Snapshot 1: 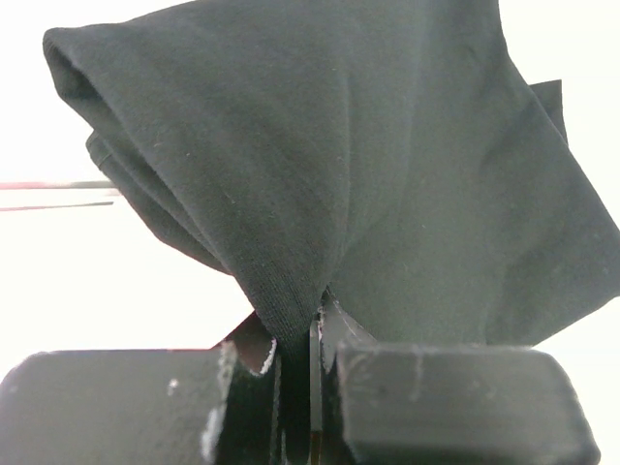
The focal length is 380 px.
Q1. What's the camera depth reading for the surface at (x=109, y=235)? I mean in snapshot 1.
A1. 14.8 inches

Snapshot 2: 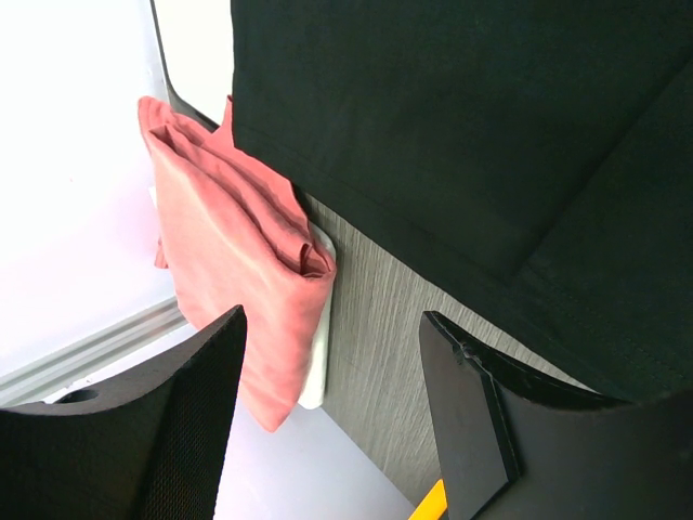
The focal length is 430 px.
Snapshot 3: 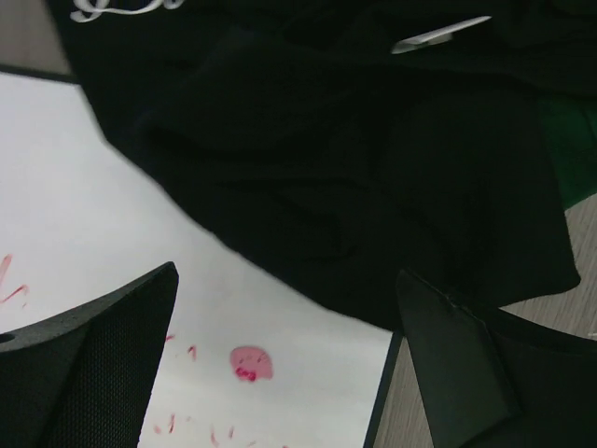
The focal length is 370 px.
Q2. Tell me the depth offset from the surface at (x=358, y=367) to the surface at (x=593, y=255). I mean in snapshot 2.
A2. -7.8 inches

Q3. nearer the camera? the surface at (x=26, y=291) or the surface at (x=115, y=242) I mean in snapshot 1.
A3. the surface at (x=26, y=291)

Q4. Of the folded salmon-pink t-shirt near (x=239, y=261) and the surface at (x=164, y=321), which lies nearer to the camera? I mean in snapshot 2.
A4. the folded salmon-pink t-shirt near (x=239, y=261)

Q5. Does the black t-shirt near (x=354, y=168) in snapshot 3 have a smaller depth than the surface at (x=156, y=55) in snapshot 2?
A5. yes

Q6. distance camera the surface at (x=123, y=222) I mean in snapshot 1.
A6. 15.6 inches

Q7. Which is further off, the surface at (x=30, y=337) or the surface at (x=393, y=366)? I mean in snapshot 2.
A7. the surface at (x=30, y=337)

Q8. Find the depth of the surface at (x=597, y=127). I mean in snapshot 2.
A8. 5.6 inches

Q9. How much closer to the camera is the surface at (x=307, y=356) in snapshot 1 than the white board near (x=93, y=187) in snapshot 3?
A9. 5.7 inches

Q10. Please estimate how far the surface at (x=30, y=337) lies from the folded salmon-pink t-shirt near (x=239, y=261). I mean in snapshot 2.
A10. 12.1 inches

